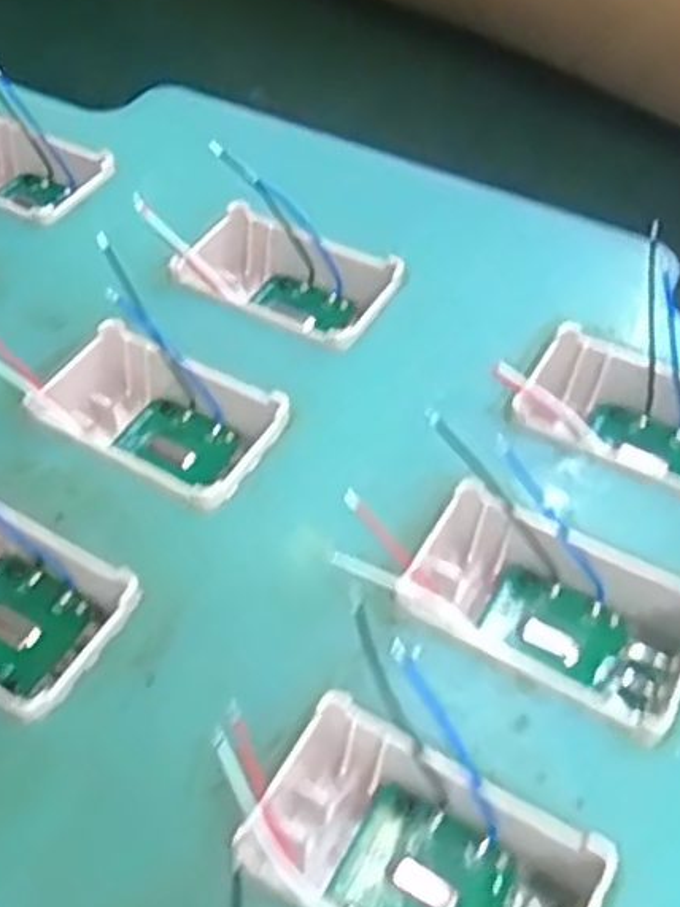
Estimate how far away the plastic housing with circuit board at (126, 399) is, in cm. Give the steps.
Edge pixels: (70, 359), (260, 463)
True size ≈ 3.0 cm
Size in pixels = √((260 − 70)² + (463 − 359)²) = 217 px
Focal length ≈ 930 px
Depth = focal length × true size ÷ size in pixels = 930 × 3.0 ÷ 217 = 12.9 cm
